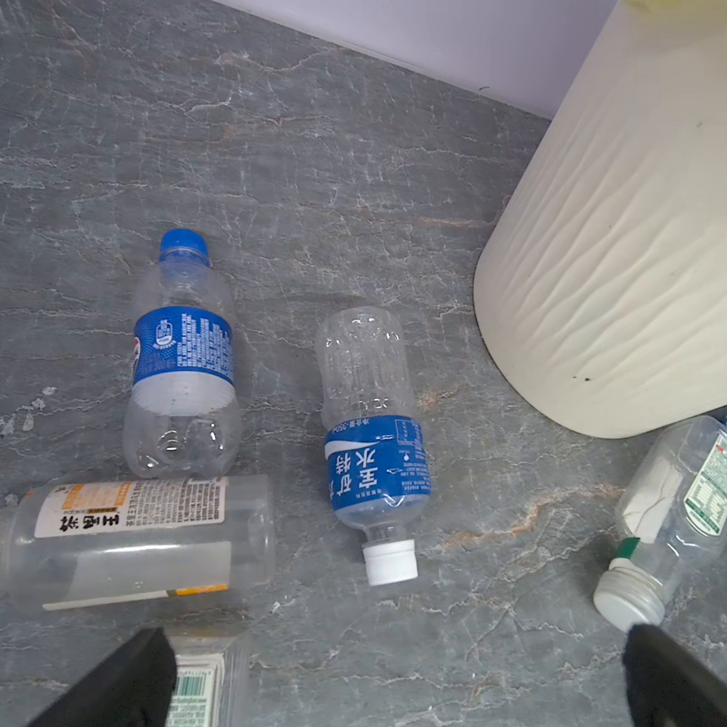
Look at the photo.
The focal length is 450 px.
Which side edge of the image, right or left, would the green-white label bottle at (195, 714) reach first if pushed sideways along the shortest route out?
Left.
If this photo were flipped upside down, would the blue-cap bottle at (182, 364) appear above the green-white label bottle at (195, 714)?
No.
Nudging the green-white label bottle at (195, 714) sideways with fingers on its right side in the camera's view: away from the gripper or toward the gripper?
Away from the gripper.
